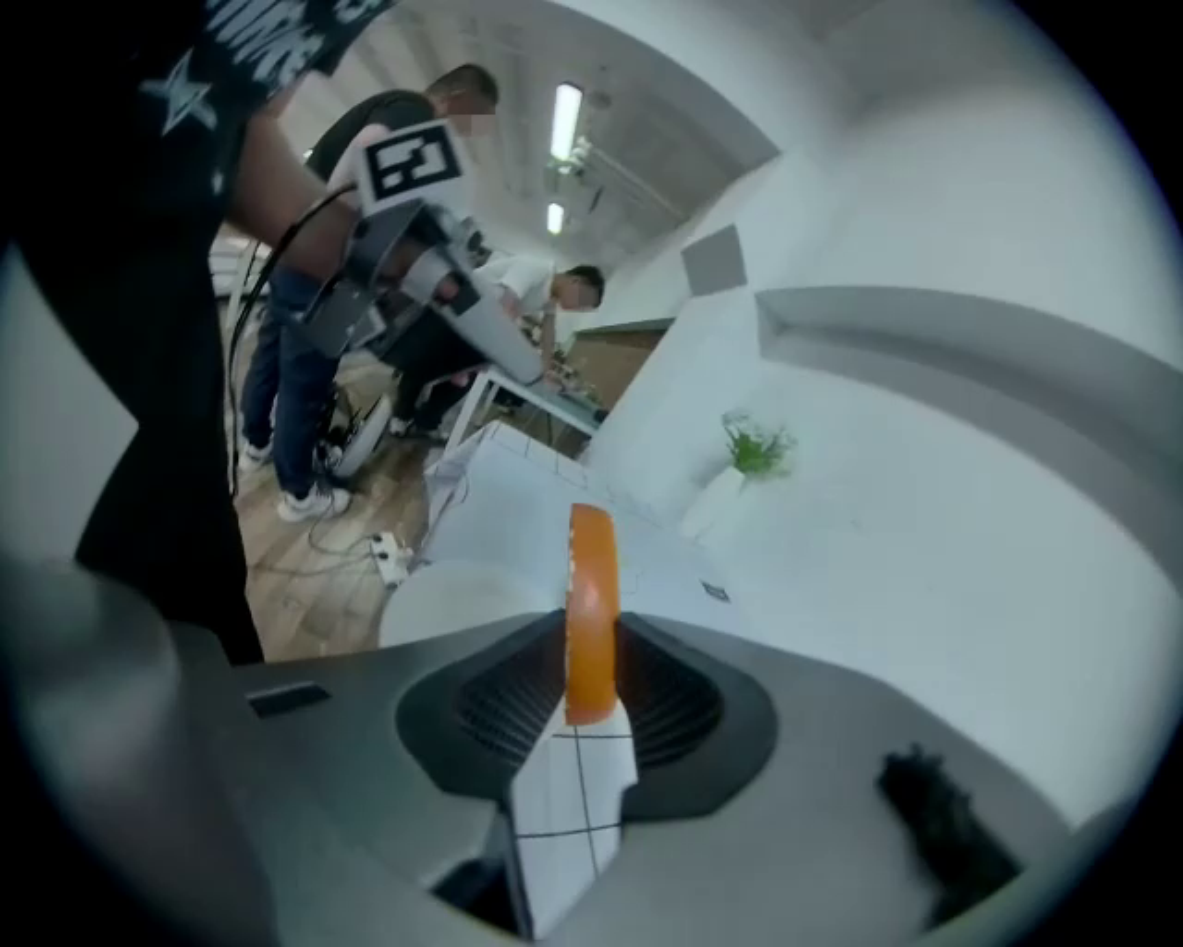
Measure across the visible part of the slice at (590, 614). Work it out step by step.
True span ≈ 2.2 cm
Edge pixels: (566, 614), (620, 614)
Span in pixels = 620 − 566 = 54 px
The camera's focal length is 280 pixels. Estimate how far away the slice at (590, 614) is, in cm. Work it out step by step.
Distance from the camera = focal length × true span / span in pixels = 280 × 2.2 / 54 = 11.4 cm
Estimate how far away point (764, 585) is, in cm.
53.2
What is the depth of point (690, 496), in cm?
87.6
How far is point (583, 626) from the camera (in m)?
0.103
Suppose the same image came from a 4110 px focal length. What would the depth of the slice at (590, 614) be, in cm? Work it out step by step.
Distance from the camera = focal length × true span / span in pixels = 4110 × 2.2 / 54 = 167.4 cm
